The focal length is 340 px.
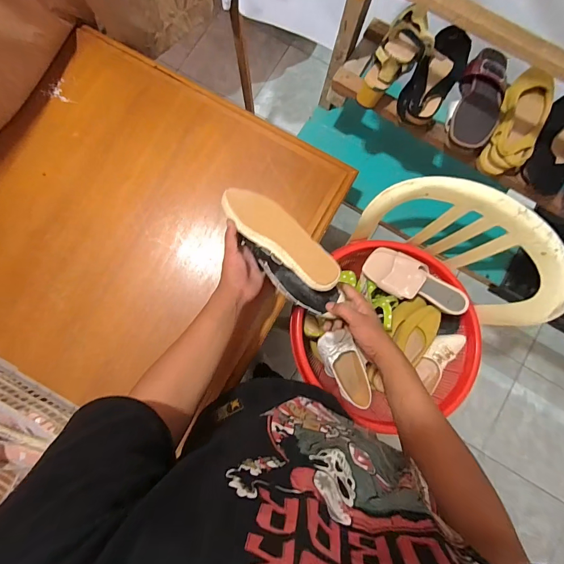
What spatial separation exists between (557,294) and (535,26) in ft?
1.719

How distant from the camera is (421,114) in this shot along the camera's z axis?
26.10 inches

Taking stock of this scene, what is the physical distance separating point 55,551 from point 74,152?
77.7 cm

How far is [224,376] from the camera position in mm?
704

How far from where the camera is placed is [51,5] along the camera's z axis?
670mm

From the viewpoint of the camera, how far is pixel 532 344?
1488 mm

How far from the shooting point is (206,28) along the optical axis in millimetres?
1425

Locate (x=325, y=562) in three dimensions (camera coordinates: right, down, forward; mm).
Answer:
(26, 179, 231)

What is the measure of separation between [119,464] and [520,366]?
163.3cm

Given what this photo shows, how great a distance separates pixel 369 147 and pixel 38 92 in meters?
0.830

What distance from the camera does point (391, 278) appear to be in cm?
84.9

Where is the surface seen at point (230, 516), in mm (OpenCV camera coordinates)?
(-35, 155, 233)

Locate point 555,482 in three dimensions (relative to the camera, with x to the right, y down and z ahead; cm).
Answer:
(104.0, 76.1, 143.5)

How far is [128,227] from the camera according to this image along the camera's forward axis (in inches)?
28.07

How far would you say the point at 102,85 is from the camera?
0.718 meters

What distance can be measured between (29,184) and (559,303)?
113.5 centimetres

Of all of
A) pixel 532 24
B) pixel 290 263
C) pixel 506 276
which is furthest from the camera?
pixel 506 276

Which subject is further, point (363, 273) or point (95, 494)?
point (363, 273)

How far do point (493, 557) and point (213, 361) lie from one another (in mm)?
376

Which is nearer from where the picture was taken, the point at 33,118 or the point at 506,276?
the point at 33,118

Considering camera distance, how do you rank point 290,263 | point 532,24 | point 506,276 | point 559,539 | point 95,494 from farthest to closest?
point 559,539, point 506,276, point 532,24, point 290,263, point 95,494

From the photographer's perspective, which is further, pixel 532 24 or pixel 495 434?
pixel 495 434

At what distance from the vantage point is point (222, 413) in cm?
56.4
